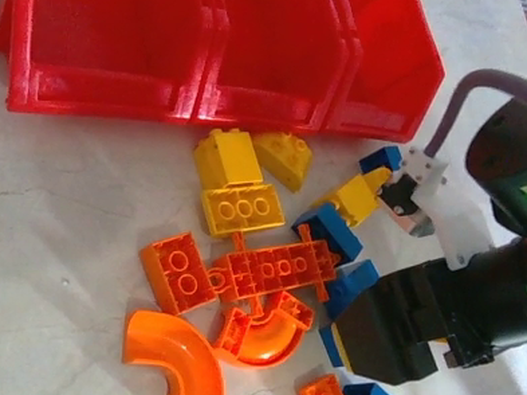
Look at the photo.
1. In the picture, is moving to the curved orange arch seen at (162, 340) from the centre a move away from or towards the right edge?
away from
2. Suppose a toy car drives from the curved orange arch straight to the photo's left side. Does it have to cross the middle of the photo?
no
